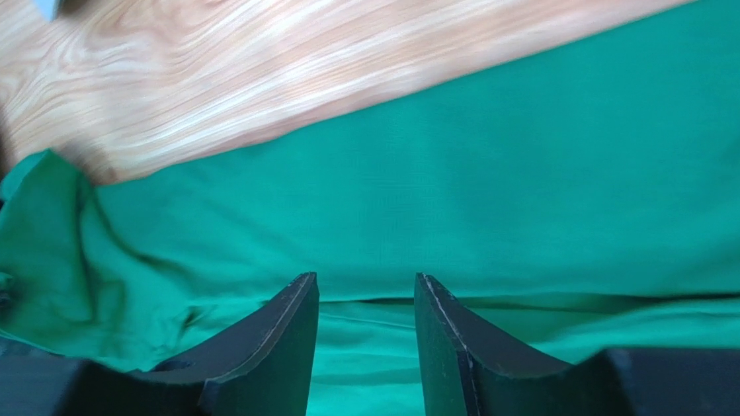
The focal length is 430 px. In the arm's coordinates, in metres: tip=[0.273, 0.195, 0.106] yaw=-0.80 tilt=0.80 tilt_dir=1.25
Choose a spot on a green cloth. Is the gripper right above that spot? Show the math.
Green cloth: at (573, 182)
Where the gripper would land: (438, 240)
Error right in the image ≈ 0.062 m
Error up in the image ≈ 0.033 m
Image right, in the arm's axes = (cos(yaw), sin(yaw)) = (cos(-0.80), sin(-0.80)) = (0.697, -0.717)
Image up, in the arm's axes = (-sin(yaw), cos(yaw)) = (0.717, 0.697)
Move = error right × image right + error up × image up = 0.062 × (0.697, -0.717) + 0.033 × (0.717, 0.697) = (0.067, -0.021) m
New position = tip + move = (0.273, 0.195) + (0.067, -0.021) = (0.340, 0.174) m
Distance to move = √(0.067² + (-0.021)²) = 0.070 m
Lined up (within 0.02 m)? 0.070 ≥ 0.02, so no
